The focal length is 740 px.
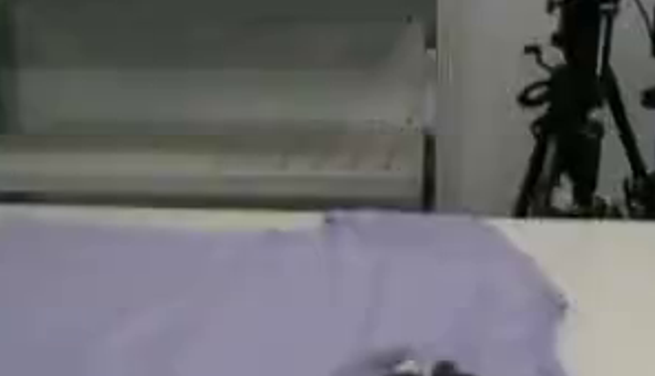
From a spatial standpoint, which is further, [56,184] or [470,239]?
[56,184]

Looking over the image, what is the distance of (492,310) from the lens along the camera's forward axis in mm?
535

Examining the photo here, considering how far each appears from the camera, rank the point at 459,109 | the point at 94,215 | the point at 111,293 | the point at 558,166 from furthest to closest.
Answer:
the point at 459,109 → the point at 558,166 → the point at 94,215 → the point at 111,293

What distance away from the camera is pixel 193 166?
126.5cm

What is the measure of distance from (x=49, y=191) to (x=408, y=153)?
608 millimetres

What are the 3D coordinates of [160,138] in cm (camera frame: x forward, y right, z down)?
(147.2, -31.8, -9.4)

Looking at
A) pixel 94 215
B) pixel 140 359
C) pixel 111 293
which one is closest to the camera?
pixel 140 359

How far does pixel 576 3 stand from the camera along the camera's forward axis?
3.763 ft

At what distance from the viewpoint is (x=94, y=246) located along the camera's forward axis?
0.723 meters

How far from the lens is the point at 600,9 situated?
1.032 metres

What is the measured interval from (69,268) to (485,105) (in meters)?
1.095

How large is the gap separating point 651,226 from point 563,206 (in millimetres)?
459

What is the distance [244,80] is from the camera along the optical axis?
5.070 feet

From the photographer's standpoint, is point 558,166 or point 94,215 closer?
point 94,215

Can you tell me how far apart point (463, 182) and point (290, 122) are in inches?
15.78

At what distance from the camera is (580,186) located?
3.661 ft

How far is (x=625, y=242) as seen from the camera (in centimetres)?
66.7

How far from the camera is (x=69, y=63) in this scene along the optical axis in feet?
5.265

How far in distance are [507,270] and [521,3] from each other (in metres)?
1.061

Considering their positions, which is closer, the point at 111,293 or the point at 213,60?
the point at 111,293

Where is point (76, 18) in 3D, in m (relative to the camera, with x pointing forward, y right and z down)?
(1.578, -0.505, -0.341)

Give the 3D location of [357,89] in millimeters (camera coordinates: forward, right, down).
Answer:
(1501, 65, -197)

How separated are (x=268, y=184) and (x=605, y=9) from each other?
22.58 inches
